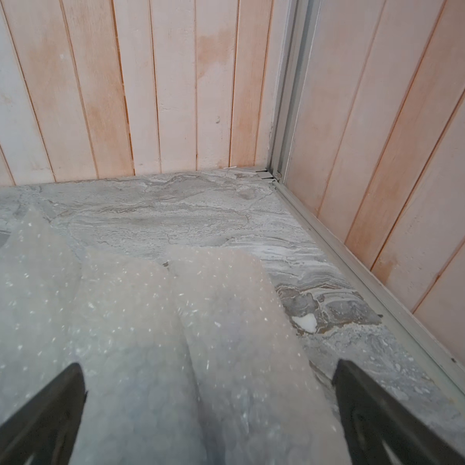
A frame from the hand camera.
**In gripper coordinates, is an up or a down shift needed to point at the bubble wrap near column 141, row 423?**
down

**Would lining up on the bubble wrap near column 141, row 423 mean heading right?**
no

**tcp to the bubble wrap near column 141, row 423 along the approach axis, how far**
9 mm

